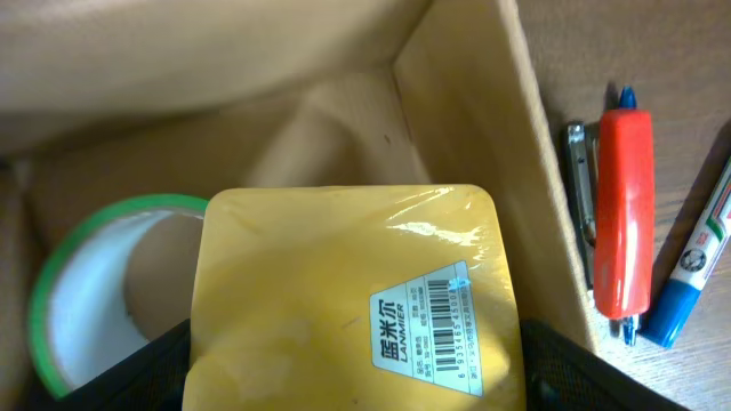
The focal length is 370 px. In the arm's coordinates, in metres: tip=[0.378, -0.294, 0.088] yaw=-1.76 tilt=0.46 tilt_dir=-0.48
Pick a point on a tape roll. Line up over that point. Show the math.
Tape roll: at (87, 336)
Spot straight below the gripper: (362, 337)
Offset right in the image ≈ -0.098 m
Offset up in the image ≈ -0.019 m
Image right, in the arm's axes = (cos(yaw), sin(yaw)) = (cos(-1.76), sin(-1.76)) = (-0.188, -0.982)
Image up, in the arm's axes = (-sin(yaw), cos(yaw)) = (0.982, -0.188)
Move = offset right × image right + offset up × image up = -0.098 × (-0.188, -0.982) + (-0.019) × (0.982, -0.188) = (0.000, 0.100) m
New position = tip + move = (0.378, -0.294) + (0.000, 0.100) = (0.378, -0.194) m
Length of the move = √(0.000² + 0.100²) = 0.100 m
Lined up before moving (within 0.02 m)? 0.100 ≥ 0.02, so no
